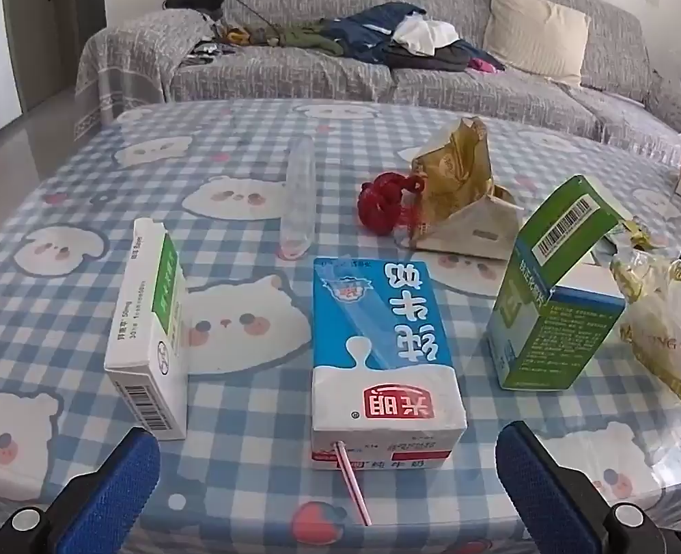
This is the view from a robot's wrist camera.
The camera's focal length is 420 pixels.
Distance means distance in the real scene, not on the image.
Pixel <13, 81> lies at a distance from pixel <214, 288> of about 308.9 cm.
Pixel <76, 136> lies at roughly 105.7 cm from the camera.
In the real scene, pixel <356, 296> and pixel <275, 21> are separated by 157.9 cm, point to point.
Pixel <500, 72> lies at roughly 125.7 cm from the camera.
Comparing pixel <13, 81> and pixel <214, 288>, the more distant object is pixel <13, 81>.
